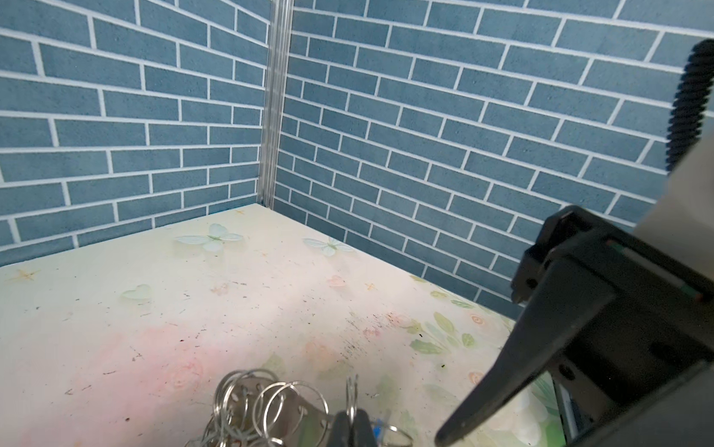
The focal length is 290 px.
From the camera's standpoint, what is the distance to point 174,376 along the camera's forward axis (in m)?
0.283

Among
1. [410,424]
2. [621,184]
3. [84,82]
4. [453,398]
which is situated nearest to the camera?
[410,424]

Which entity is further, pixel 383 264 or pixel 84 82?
pixel 383 264

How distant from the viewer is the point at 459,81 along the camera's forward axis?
0.565 metres

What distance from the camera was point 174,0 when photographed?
0.490 m

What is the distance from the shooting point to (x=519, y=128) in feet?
1.764

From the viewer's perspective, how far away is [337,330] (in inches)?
15.91

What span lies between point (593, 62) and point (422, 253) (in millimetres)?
408

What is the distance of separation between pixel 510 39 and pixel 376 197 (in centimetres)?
35.3

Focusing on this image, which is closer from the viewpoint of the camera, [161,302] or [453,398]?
[453,398]

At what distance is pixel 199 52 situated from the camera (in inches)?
21.61

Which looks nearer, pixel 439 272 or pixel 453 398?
pixel 453 398

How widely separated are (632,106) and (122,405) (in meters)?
0.746

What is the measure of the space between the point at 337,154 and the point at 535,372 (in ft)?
2.130

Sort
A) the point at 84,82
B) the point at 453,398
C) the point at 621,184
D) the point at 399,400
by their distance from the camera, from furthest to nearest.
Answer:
the point at 621,184, the point at 84,82, the point at 453,398, the point at 399,400

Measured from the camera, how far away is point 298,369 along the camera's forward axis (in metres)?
0.329

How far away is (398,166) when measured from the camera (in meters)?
0.649

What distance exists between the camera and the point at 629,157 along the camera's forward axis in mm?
484

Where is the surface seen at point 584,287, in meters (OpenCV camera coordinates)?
(0.075, 0.020, 0.096)

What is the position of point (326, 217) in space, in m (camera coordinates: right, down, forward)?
(-0.082, -0.008, 0.762)

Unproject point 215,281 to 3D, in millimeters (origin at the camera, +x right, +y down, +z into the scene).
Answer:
(-222, 86, 437)

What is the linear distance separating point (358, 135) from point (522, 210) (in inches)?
14.58

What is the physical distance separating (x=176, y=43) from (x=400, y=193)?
1.576 feet
